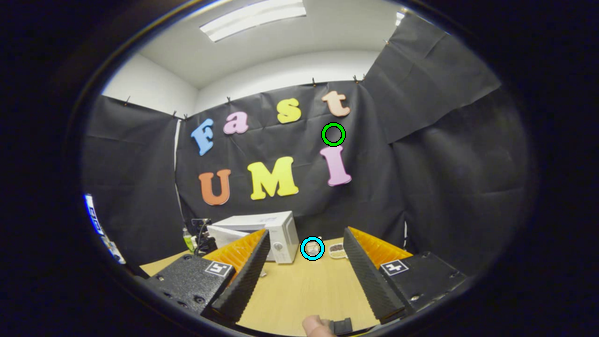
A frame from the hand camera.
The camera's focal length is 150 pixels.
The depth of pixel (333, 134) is 103.4 cm.
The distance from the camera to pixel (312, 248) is 63.2 cm.
